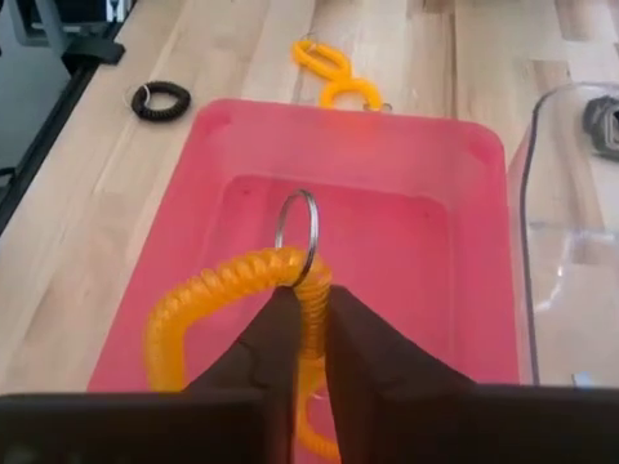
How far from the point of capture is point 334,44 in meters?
0.400

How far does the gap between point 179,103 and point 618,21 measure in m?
0.408

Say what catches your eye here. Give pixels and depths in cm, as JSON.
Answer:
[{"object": "orange spring keychain", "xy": [230, 280], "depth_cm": 10.0}]

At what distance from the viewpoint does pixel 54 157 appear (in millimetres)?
328

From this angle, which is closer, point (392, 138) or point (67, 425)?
point (67, 425)

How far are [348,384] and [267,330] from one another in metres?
0.018

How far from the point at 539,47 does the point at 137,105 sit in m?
0.364

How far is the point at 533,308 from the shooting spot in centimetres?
26.7

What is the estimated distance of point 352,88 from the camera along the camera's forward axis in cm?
36.6

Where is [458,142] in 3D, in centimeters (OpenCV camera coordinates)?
(9.0, -5.5, 26.4)

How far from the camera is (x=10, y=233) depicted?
0.291 meters

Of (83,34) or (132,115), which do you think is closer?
(132,115)

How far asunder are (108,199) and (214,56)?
177 millimetres

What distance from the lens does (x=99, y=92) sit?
36.8 centimetres

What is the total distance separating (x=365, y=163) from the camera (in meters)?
0.292

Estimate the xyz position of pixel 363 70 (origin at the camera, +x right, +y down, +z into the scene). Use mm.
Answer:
(47, -145, 381)

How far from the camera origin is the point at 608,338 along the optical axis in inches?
10.32

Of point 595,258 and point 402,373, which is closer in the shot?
point 402,373
